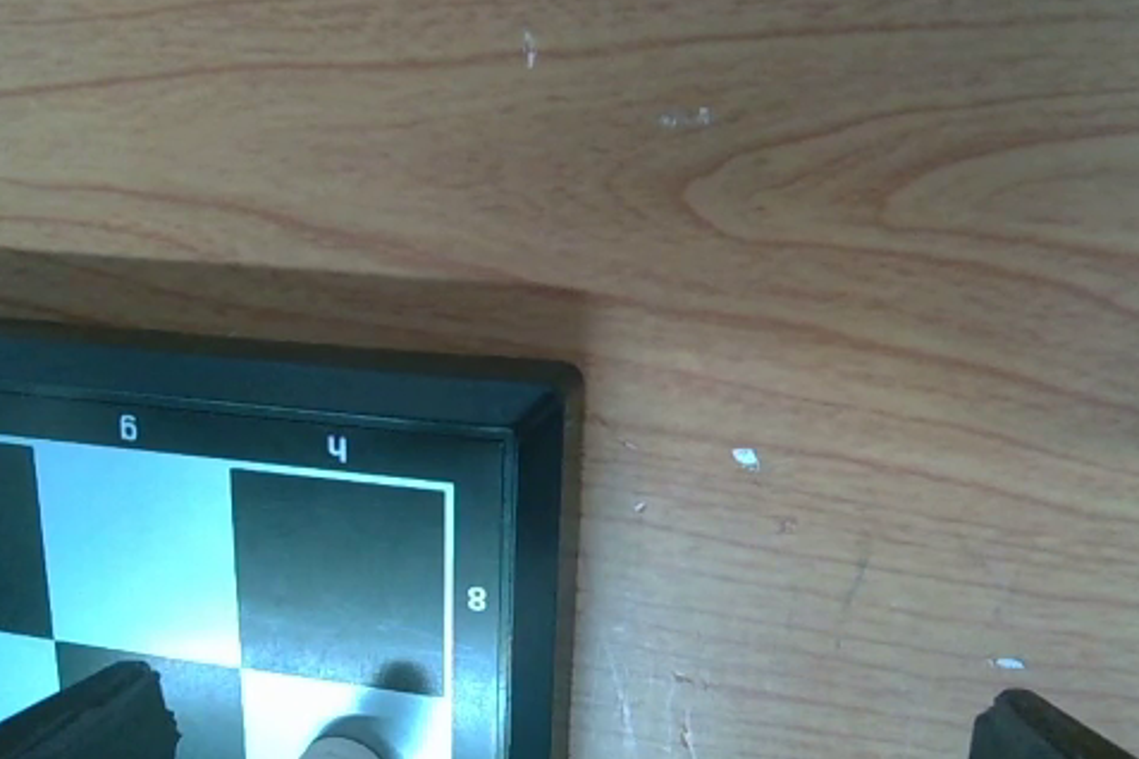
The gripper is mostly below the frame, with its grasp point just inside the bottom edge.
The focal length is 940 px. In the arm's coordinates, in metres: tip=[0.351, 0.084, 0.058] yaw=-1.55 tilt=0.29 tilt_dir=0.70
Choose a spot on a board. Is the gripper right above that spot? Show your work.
Board: at (323, 533)
Spot straight below the gripper: (637, 556)
Error right in the picture ≈ -0.042 m
Error up in the picture ≈ 0.007 m
Picture right, in the arm's axes = (cos(yaw), sin(yaw)) = (cos(-1.55), sin(-1.55)) = (0.021, -1.000)
Picture up, in the arm's axes = (-sin(yaw), cos(yaw)) = (1.000, 0.021)
Move = error right × picture right + error up × picture up = -0.042 × (0.021, -1.000) + 0.007 × (1.000, 0.021) = (0.006, 0.042) m
New position = tip + move = (0.351, 0.084) + (0.006, 0.042) = (0.357, 0.126) m
Distance to move = √(0.006² + 0.042²) = 0.042 m
Lined up (within 0.02 m)? 0.042 ≥ 0.02, so no
